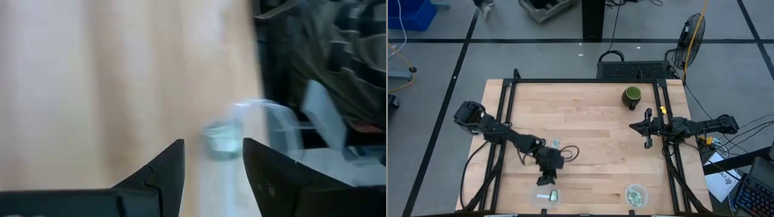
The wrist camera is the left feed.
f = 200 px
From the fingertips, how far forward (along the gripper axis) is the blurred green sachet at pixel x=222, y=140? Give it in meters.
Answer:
0.083 meters
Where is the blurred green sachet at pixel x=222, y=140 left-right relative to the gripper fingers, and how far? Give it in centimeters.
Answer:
1.8 centimeters to the right
